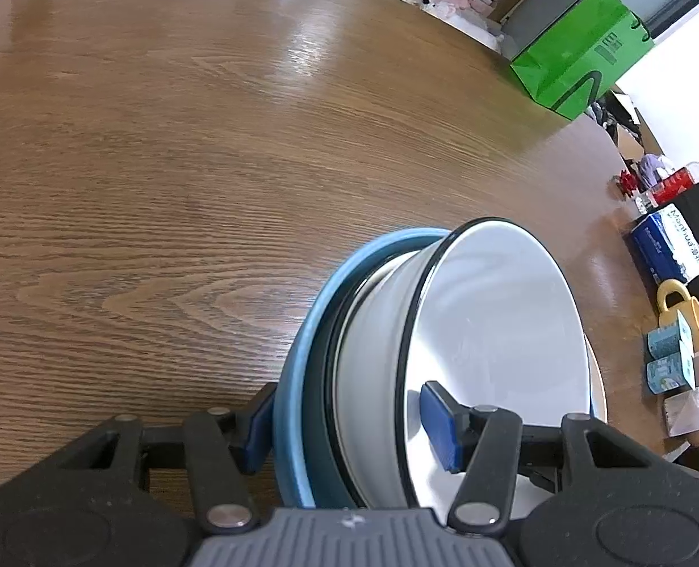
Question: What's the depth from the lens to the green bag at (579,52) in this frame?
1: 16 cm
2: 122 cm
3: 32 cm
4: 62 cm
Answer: 4: 62 cm

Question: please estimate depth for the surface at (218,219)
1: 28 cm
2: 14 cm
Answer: 1: 28 cm

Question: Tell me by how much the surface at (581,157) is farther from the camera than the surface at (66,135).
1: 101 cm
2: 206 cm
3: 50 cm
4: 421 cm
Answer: 3: 50 cm

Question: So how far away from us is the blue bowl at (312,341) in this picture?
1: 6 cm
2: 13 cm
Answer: 2: 13 cm

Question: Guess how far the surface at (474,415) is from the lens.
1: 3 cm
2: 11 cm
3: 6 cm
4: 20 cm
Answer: 2: 11 cm

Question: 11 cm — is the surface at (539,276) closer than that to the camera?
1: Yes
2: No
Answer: 2: No

